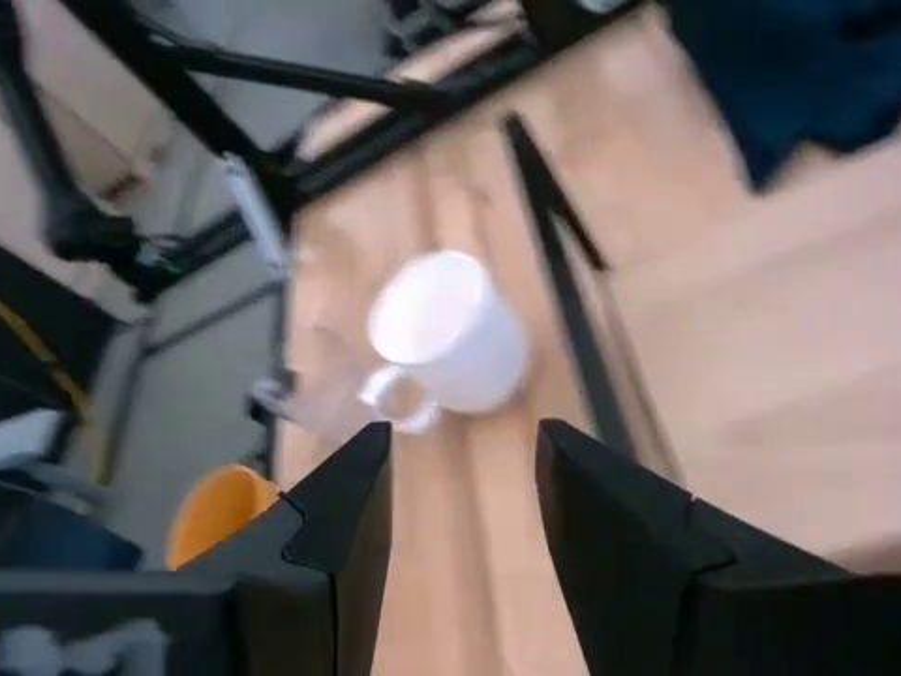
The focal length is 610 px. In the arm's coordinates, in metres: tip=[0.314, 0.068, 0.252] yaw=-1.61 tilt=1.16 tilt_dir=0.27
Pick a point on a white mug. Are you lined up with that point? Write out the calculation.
White mug: at (445, 327)
Spot straight below the gripper: (726, 668)
Offset right in the image ≈ -0.093 m
Offset up in the image ≈ 0.192 m
Image right, in the arm's axes = (cos(yaw), sin(yaw)) = (cos(-1.61), sin(-1.61)) = (-0.039, -0.999)
Image up, in the arm's axes = (-sin(yaw), cos(yaw)) = (0.999, -0.039)
Move = offset right × image right + offset up × image up = -0.093 × (-0.039, -0.999) + 0.192 × (0.999, -0.039) = (0.195, 0.085) m
Goal = tip + move = (0.314, 0.068) + (0.195, 0.085) = (0.509, 0.153) m
Distance to move = √(0.195² + 0.085²) = 0.213 m
Lined up (within 0.02 m)? 0.213 ≥ 0.02, so no
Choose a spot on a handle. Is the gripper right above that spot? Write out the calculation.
Handle: at (421, 421)
Spot straight below the gripper: (726, 668)
Offset right in the image ≈ -0.154 m
Offset up in the image ≈ 0.181 m
Image right, in the arm's axes = (cos(yaw), sin(yaw)) = (cos(-1.61), sin(-1.61)) = (-0.039, -0.999)
Image up, in the arm's axes = (-sin(yaw), cos(yaw)) = (0.999, -0.039)
Move = offset right × image right + offset up × image up = -0.154 × (-0.039, -0.999) + 0.181 × (0.999, -0.039) = (0.187, 0.147) m
Goal = tip + move = (0.314, 0.068) + (0.187, 0.147) = (0.501, 0.215) m
Distance to move = √(0.187² + 0.147²) = 0.238 m
Lined up (within 0.02 m)? 0.238 ≥ 0.02, so no
